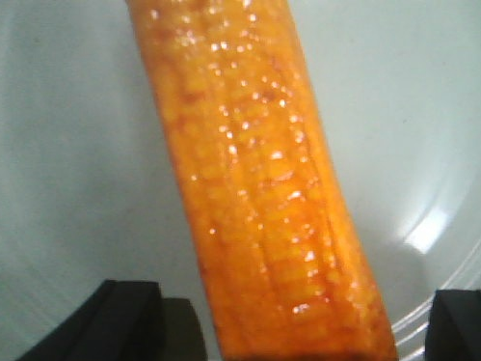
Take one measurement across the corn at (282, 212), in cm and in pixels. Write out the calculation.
Real size ≈ 3.2 cm
Edge pixels: (193, 237), (342, 197)
Size in the image = sqrt((342 - 193)^2 + (237 - 197)^2) = 154 px
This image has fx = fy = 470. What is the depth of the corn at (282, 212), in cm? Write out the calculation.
Depth = focal length * real size / size in the image = 470 * 3.2 / 154 = 9.8 cm
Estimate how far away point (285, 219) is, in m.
0.093
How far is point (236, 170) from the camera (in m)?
0.093
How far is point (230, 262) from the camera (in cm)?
9.5
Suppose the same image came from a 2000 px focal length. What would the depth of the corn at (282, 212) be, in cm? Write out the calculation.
Depth = focal length * real size / size in the image = 2000 * 3.2 / 154 = 41.6 cm
